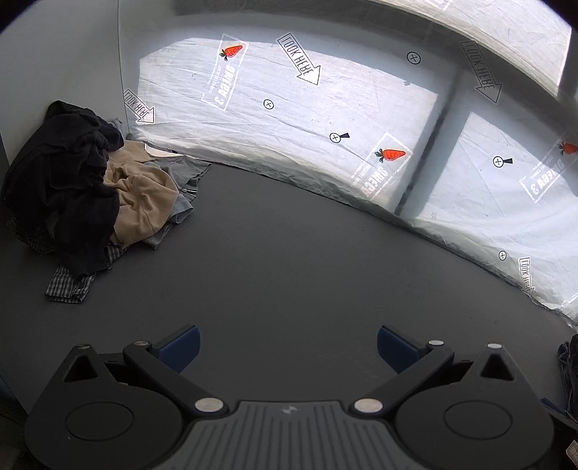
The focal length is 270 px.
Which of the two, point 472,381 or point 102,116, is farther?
point 102,116

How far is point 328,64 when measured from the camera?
47.2 centimetres

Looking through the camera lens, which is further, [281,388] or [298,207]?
[298,207]

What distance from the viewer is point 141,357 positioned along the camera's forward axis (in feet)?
0.268

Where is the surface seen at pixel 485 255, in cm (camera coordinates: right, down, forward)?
(56.1, -2.3, 62.3)

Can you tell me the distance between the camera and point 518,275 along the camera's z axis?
60.0 cm

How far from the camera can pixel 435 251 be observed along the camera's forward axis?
2.064ft

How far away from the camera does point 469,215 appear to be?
22.68 inches

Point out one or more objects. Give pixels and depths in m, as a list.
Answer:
- dark grey counter [289,253]: 0.528 m

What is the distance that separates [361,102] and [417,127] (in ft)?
0.450

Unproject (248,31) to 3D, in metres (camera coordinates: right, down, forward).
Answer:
(-0.093, -0.546, 0.460)

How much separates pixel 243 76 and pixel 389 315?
25.33 inches

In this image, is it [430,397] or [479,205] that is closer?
[430,397]

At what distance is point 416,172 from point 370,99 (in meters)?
0.201

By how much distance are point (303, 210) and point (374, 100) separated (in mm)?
309

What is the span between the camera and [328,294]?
47.6cm

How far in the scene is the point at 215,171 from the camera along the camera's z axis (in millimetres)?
689

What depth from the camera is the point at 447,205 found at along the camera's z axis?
0.584 m
